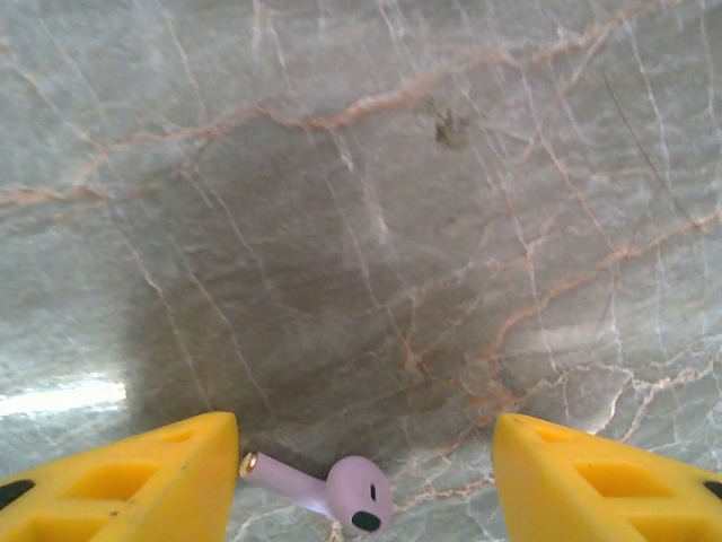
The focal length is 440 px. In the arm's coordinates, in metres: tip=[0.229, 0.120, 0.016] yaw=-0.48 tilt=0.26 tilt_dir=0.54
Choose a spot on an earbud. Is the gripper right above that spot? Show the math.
Earbud: at (354, 496)
Where the gripper would land: (364, 421)
Error right in the image ≈ -0.004 m
Error up in the image ≈ -0.012 m
Image right, in the arm's axes = (cos(yaw), sin(yaw)) = (cos(-0.48), sin(-0.48)) = (0.887, -0.462)
Image up, in the arm's axes = (-sin(yaw), cos(yaw)) = (0.462, 0.887)
Move = error right * image right + error up * image up = -0.004 * (0.887, -0.462) + (-0.012) * (0.462, 0.887) = (-0.009, -0.009) m
Goal = tip + move = (0.229, 0.120) + (-0.009, -0.009) = (0.220, 0.111) m
Distance to move = sqrt((-0.009)^2 + (-0.009)^2) = 0.013 m
Lined up (within 0.02 m)? 0.013 < 0.02, so yes
